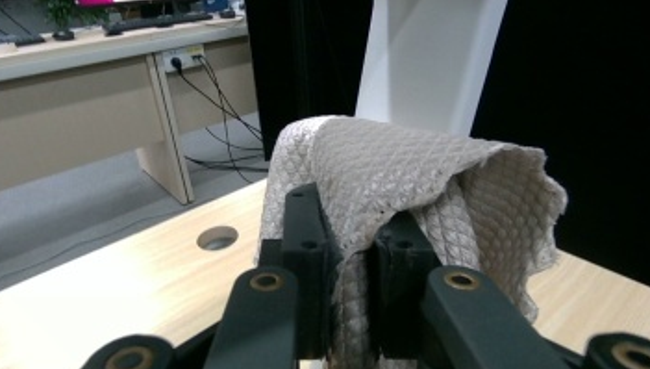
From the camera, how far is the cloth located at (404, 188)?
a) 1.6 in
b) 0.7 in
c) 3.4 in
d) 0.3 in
c
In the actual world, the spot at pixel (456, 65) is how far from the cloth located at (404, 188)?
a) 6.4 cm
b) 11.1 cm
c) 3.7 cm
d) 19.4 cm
c
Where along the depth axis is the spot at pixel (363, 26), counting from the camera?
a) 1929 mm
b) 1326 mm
b
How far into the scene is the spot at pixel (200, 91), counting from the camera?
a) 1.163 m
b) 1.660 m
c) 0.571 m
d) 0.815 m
b
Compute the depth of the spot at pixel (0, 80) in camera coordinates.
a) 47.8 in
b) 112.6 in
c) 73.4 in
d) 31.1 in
a
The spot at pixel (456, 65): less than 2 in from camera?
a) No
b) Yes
a
